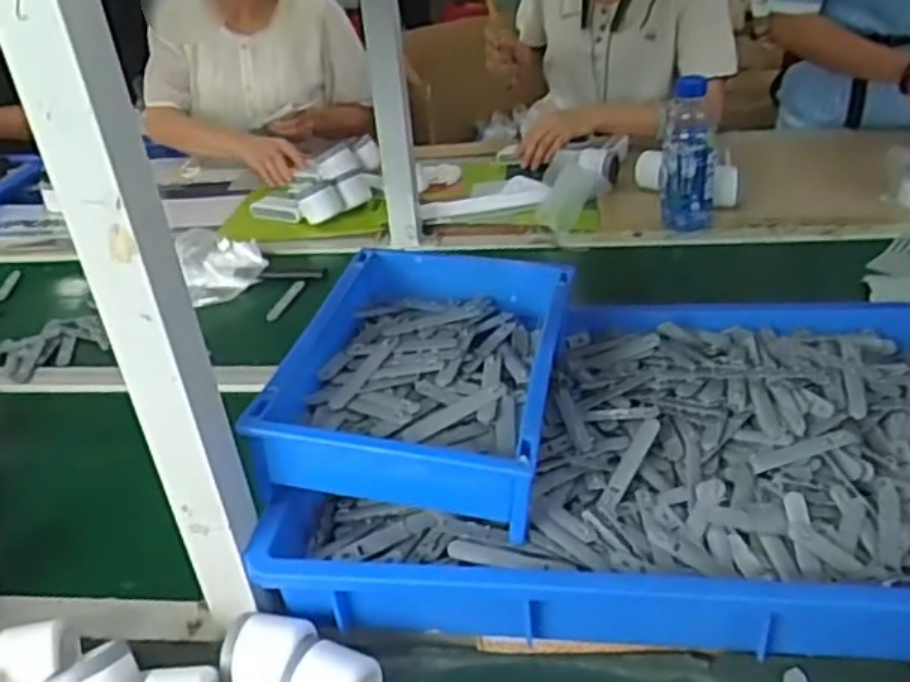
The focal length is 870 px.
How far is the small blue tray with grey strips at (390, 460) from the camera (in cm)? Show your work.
Edge pixels: (238, 419), (533, 477)
Physical size ≈ 25.9 cm
Size in the image = √((533 - 238)² + (477 - 419)²) = 301 px
Depth = focal length · physical size / size in the image = 870 · 25.9 / 301 = 74.9 cm
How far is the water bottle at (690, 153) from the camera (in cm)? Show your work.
Edge pixels: (687, 75), (686, 231)
Physical size ≈ 21.9 cm
Size in the image = √((687 - 686)² + (231 - 75)²) = 156 px
Depth = focal length · physical size / size in the image = 870 · 21.9 / 156 = 122.1 cm
